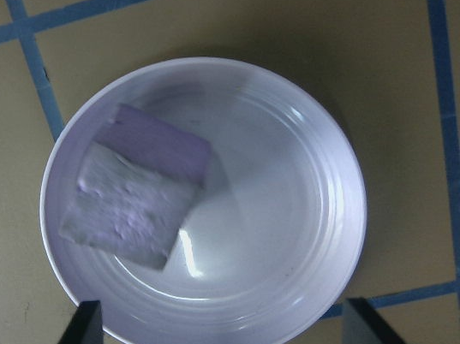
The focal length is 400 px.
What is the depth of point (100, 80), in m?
0.248
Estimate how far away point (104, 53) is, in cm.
24.4
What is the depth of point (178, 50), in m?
0.241
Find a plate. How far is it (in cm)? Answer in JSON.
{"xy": [265, 255], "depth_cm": 27.1}
